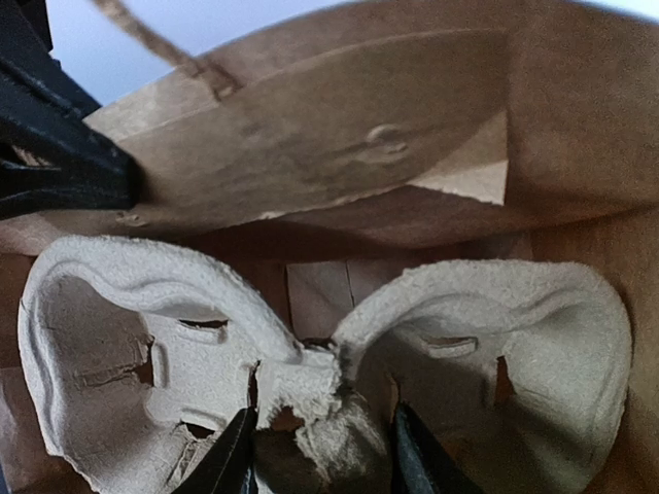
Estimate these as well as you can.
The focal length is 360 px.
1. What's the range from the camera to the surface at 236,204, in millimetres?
Approximately 80 mm
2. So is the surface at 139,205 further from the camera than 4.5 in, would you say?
No
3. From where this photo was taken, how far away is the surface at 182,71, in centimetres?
Approximately 4.6 cm
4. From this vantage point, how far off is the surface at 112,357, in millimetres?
Approximately 104 mm
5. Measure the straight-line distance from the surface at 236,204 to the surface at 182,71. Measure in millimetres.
Approximately 38 mm
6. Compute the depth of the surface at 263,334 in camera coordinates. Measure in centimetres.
Approximately 6.9 cm
